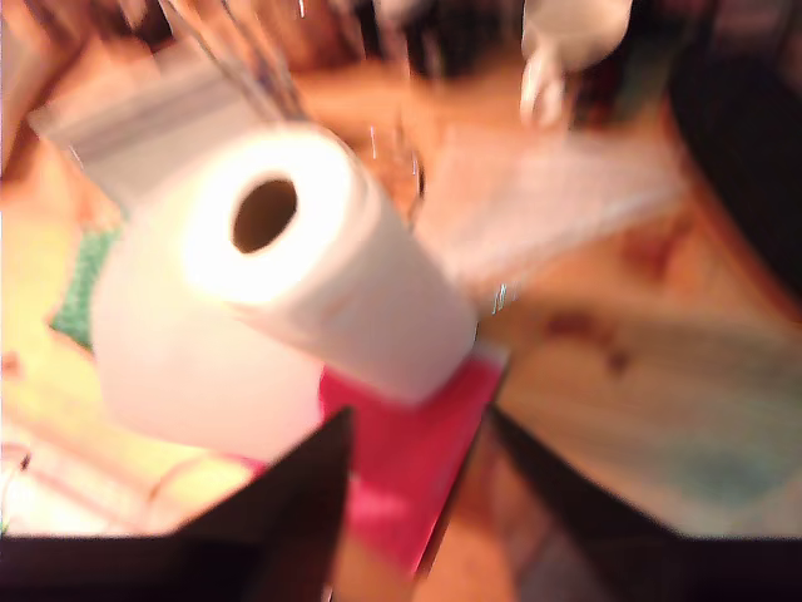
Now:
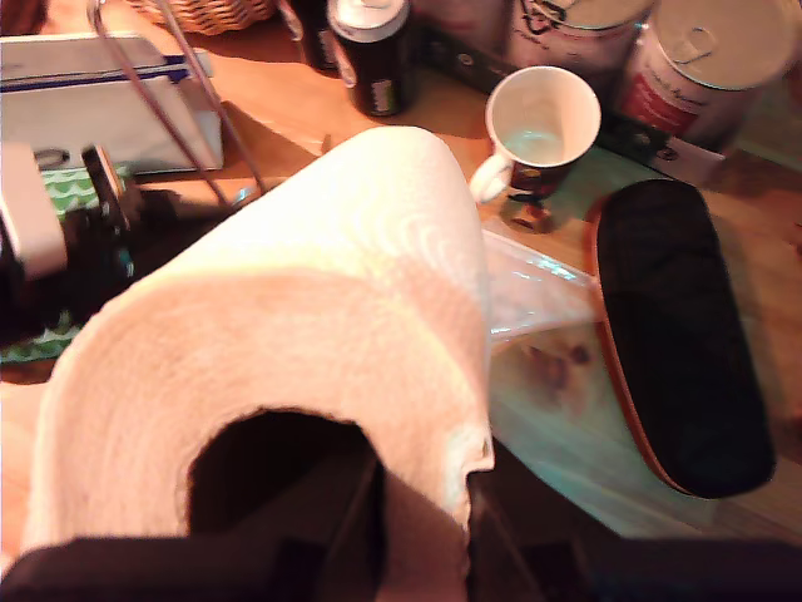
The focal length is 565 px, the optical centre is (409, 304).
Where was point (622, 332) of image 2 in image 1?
[717, 182]
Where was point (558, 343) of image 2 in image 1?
[654, 224]
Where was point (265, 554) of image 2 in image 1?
on the gripper
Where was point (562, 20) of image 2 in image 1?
out of view
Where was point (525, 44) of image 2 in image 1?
out of view
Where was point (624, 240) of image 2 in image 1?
[698, 90]
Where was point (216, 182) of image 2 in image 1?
hidden
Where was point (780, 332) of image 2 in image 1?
out of view
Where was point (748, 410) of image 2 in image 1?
out of view
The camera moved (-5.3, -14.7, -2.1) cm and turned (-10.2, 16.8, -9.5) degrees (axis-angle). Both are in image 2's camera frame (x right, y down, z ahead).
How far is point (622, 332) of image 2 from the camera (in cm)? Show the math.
Match in image 1: (717, 182)
Lens distortion: small
Corrected for the turn = (717, 182) rotated by (10.2, -16.8, 9.5) degrees = (558, 129)
Parallax in y = 129 - 332 = -203 px
Pixels from centre = 129 - 304 = -175 px
Depth = (focal length * move down - pixels from centre * move ahead) / parallax = (565 * (-14.7) - (-175) * (-2.1)) / (-203) = (-8305.5 - 367.5) / (-203) = -8673 / (-203) = 42.7 cm
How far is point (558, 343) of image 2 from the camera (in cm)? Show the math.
Match in image 1: (654, 224)
Lens distortion: small
Corrected for the turn = (654, 224) rotated by (10.2, -16.8, 9.5) degrees = (497, 156)
Parallax in y = 156 - 343 = -187 px
Pixels from centre = 156 - 304 = -148 px
Depth = (focal length * move down - pixels from centre * move ahead) / parallax = (565 * (-14.7) - (-148) * (-2.1)) / (-187) = (-8305.5 - 310.8) / (-187) = -8616.3 / (-187) = 46.1 cm
